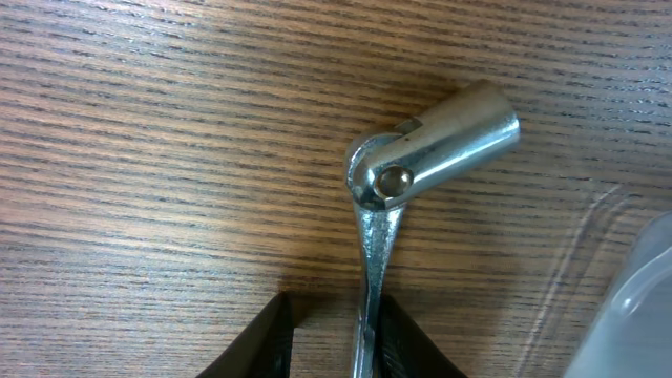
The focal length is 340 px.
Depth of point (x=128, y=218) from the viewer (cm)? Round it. ~9 cm.
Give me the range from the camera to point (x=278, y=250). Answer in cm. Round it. ~9 cm.
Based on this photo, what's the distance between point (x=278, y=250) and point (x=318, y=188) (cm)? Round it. ~2 cm.
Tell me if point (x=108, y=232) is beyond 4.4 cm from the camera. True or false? True.
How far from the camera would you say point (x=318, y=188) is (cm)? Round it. ~9 cm.
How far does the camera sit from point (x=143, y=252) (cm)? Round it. ~9 cm.
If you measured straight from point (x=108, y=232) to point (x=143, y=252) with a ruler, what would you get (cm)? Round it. ~1 cm.
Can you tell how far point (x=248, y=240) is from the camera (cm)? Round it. ~9 cm.
